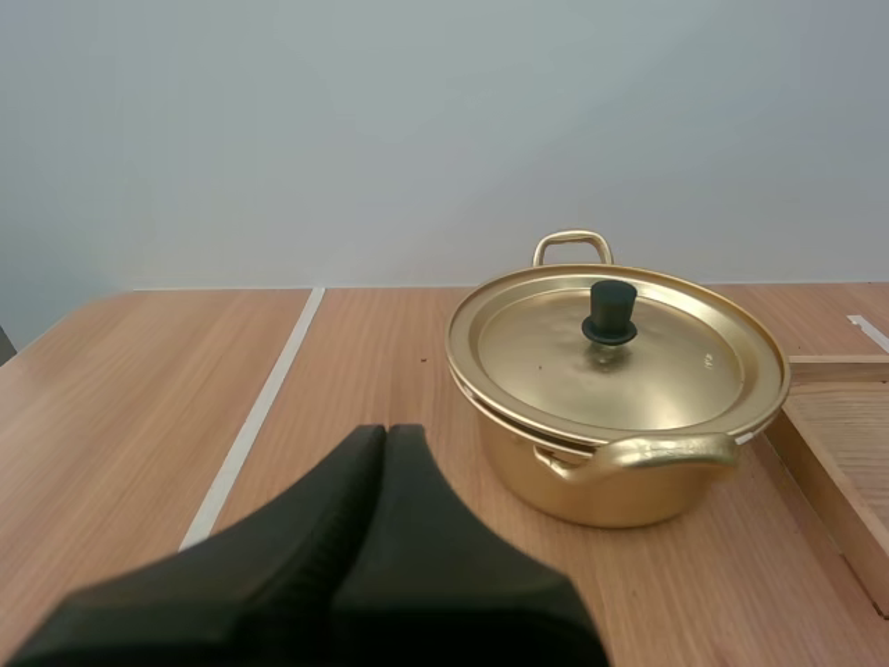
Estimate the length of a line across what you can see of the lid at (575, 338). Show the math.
Actual span ≈ 16.8 cm
Endpoints: (477, 289), (758, 429)
Span in pixels = √((758 - 477)² + (429 - 289)²) = 314 px
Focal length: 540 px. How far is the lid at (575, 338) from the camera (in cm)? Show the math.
Depth = focal length × actual span / span in pixels = 540 × 16.8 / 314 = 28.9 cm
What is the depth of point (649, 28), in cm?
38.6
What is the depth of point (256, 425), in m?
0.34
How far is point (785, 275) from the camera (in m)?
0.48
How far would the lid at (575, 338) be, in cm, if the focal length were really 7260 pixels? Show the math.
Depth = focal length × actual span / span in pixels = 7260 × 16.8 / 314 = 388.4 cm
